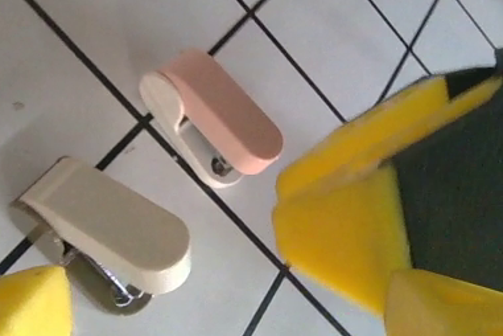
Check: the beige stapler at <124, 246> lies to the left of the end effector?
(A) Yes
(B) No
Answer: A
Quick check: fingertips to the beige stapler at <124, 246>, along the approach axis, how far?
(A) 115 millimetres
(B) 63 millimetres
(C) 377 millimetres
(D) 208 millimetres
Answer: B
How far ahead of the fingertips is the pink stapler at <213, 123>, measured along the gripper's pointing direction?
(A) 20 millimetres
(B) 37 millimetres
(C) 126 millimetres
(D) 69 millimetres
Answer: C
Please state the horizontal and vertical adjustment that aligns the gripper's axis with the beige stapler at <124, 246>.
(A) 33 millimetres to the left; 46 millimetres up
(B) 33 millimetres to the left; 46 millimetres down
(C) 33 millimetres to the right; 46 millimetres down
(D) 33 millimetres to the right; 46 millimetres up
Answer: B
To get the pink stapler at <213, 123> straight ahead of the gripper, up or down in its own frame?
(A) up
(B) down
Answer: B
